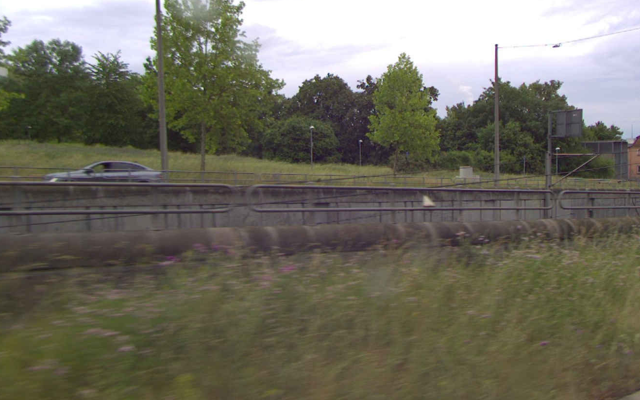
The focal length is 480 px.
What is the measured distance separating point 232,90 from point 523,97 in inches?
1998

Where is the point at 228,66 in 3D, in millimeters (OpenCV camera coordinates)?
(-5630, -7958, 29485)

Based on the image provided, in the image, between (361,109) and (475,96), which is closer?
(361,109)

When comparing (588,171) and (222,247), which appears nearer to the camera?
(222,247)

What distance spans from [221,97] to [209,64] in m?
2.16

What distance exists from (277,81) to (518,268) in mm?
26116

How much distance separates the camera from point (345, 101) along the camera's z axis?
192 ft

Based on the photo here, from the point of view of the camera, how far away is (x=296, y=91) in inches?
2570

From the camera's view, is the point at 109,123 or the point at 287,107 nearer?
the point at 109,123

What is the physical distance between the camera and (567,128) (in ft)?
140

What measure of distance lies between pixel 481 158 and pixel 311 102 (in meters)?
23.2

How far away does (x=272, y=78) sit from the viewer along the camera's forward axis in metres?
29.3

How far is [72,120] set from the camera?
51983 mm

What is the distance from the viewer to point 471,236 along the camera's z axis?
595 cm

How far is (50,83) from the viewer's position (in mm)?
55387

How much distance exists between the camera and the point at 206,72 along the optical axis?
29.2 metres

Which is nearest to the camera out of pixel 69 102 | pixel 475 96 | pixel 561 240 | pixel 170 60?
pixel 561 240

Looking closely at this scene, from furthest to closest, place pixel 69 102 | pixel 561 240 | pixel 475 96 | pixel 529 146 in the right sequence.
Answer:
pixel 475 96 → pixel 529 146 → pixel 69 102 → pixel 561 240

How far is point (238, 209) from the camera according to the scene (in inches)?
634

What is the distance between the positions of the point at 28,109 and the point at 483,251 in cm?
5715

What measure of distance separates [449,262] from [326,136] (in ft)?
156

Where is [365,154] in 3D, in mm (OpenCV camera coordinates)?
(5789, -5612, 59964)

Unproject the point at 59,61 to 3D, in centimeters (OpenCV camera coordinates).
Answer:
(-2840, -1463, 5288)
